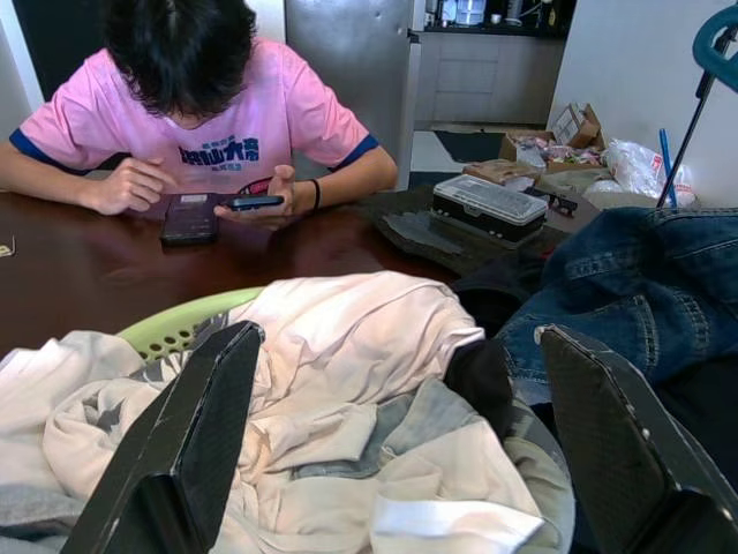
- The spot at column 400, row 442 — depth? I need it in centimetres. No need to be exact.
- Its depth is about 29 centimetres.
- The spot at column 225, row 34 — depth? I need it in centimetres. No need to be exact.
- Its depth is about 64 centimetres.
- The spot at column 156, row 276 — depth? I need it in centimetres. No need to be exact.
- Its depth is about 59 centimetres.
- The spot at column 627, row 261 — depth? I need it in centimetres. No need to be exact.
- Its depth is about 41 centimetres.
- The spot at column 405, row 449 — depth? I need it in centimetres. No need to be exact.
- Its depth is about 29 centimetres.
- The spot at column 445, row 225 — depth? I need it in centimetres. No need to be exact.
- Its depth is about 71 centimetres.
